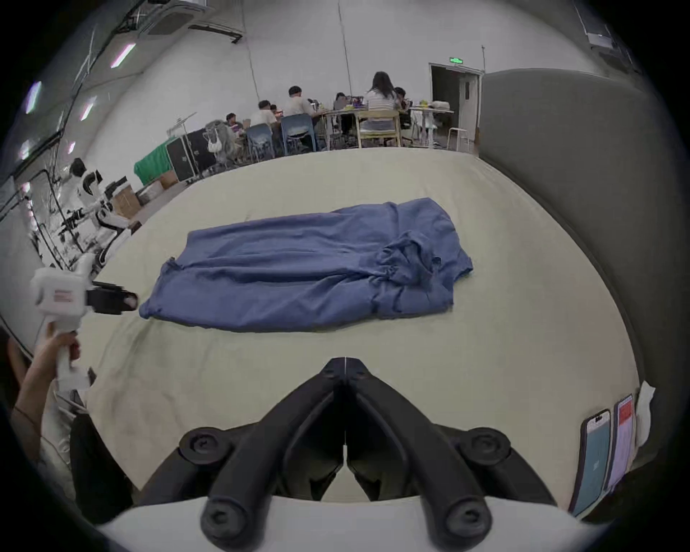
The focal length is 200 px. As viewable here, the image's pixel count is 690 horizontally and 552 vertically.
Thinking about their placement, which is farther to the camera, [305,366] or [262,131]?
[262,131]

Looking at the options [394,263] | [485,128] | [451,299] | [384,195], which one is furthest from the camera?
[485,128]

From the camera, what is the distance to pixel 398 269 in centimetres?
28.8

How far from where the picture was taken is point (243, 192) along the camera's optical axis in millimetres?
702

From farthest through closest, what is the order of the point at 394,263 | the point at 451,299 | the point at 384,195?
the point at 384,195
the point at 394,263
the point at 451,299

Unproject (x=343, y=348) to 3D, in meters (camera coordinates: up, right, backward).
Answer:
(-0.087, -0.002, -0.239)

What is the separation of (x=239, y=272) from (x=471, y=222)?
19.47 inches

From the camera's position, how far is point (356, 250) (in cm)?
34.2

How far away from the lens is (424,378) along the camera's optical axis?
0.654 ft

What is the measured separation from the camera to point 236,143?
292.6cm

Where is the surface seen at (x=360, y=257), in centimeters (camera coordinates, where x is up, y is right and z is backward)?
(3.0, 2.5, -32.6)

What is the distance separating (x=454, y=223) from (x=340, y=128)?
404.0 cm

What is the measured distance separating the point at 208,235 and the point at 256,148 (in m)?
3.518

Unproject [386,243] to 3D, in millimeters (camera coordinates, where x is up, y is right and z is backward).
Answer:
(54, 69, -332)

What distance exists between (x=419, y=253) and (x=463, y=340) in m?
0.137

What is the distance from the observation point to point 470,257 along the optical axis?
0.321m

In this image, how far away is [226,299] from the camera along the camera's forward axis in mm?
304

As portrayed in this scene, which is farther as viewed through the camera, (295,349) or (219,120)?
(219,120)

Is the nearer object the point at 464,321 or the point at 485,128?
the point at 464,321

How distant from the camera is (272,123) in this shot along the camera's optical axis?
2591 mm

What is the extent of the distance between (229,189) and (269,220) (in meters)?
0.545

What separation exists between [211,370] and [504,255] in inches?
20.72

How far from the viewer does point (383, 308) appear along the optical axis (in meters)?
0.260
